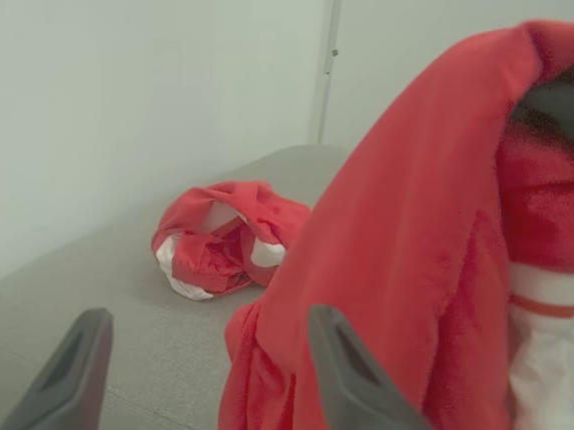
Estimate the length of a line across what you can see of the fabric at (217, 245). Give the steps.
Actual size ~ 13.3 cm
Edge pixels: (187, 297), (255, 181)
Size in the image = sqrt((255 - 187)**2 + (297 - 181)**2) = 134 px
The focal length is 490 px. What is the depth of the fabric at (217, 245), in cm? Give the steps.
Distance = focal length * actual size / size in the image = 490 * 13.3 / 134 = 48.6 cm
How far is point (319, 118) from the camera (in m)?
1.61
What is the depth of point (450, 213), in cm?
13.2
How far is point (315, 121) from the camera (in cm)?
162.1
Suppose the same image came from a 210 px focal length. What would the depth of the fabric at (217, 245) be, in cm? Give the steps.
Distance = focal length * actual size / size in the image = 210 * 13.3 / 134 = 20.8 cm
